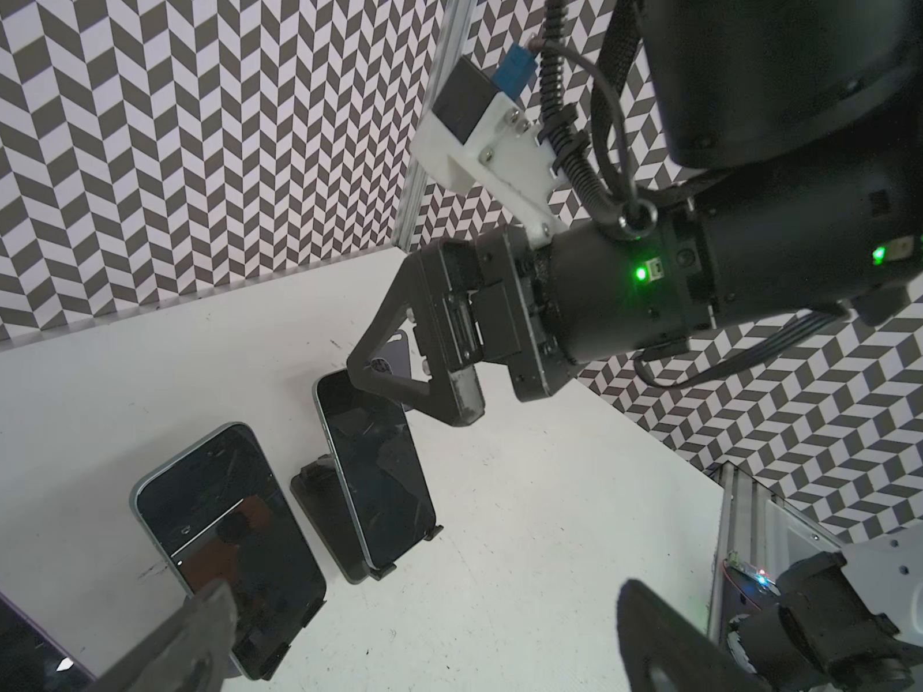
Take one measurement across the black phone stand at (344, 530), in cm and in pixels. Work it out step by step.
True size ≈ 11.5 cm
Opposite edges: (306, 465), (372, 577)
Size in pixels = √((372 - 306)² + (577 - 465)²) = 130 px
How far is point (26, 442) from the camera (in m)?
0.344
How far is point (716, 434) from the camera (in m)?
0.609
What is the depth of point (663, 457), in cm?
58.3
